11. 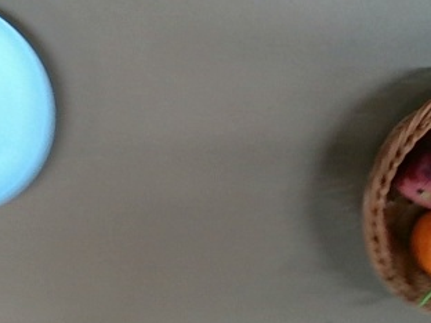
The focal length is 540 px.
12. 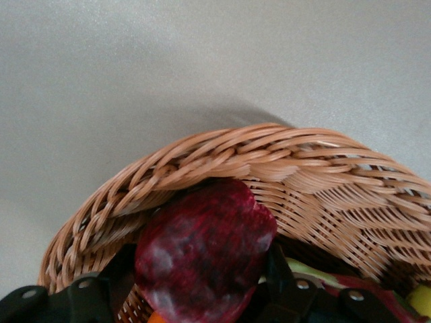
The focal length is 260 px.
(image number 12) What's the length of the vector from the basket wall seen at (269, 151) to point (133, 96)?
103 millimetres
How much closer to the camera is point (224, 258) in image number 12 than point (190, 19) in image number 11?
351 millimetres
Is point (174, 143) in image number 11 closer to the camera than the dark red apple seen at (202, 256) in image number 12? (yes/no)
no
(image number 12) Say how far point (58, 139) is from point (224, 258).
140 millimetres
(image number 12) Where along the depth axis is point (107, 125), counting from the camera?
175 millimetres
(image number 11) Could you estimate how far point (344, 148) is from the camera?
542 millimetres
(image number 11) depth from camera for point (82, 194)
509 millimetres
